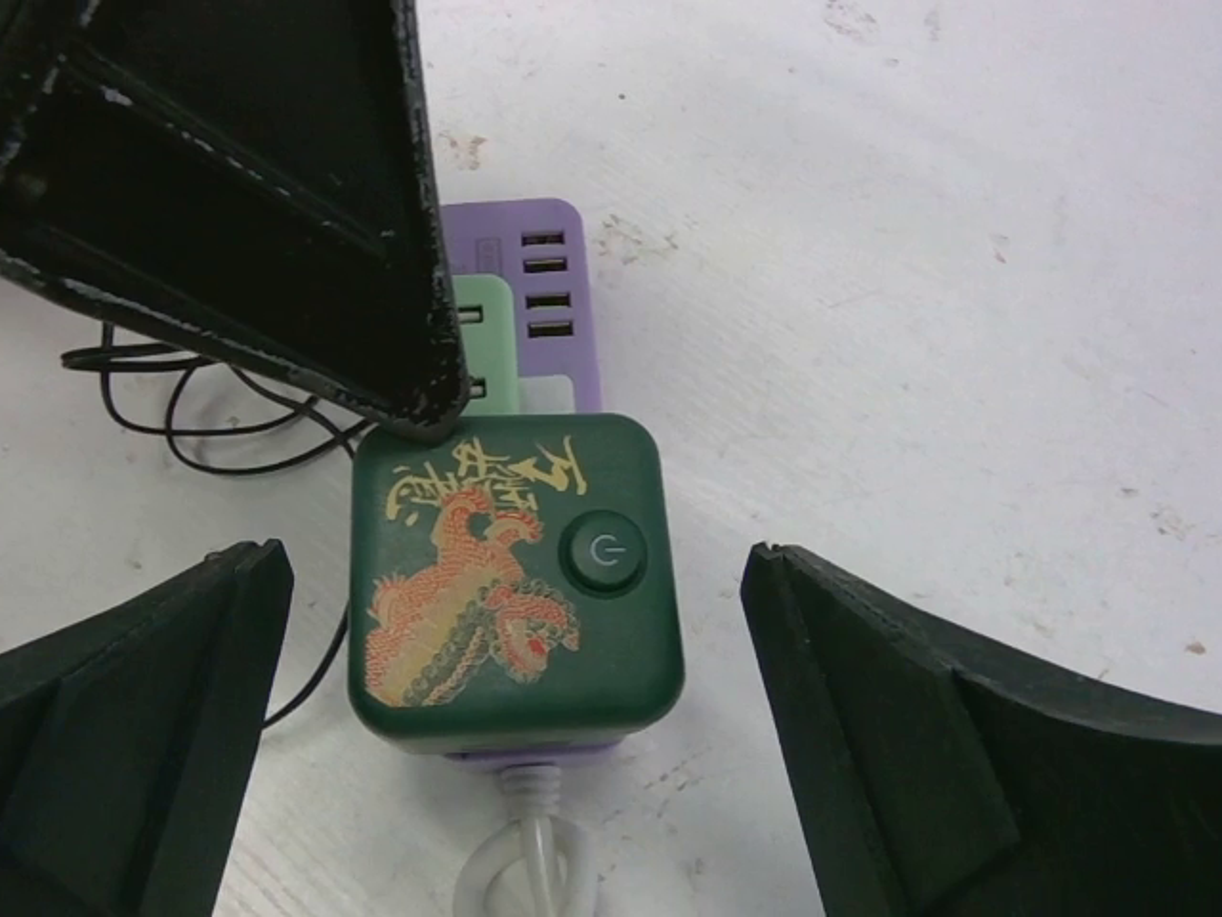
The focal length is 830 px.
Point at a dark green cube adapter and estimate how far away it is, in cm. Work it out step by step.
Pixel: (512, 648)
Opposite edges: (351, 589), (672, 577)
Apparent span = √((672 − 351)² + (589 − 577)²) = 321 px
Physical span ≈ 5.4 cm
Distance = focal length × physical span ÷ apparent span = 830 × 5.4 ÷ 321 = 14.0 cm
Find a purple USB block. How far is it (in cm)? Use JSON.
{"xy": [518, 239], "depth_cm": 24.3}
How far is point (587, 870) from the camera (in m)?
0.202
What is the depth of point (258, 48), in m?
0.104
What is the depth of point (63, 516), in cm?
24.3
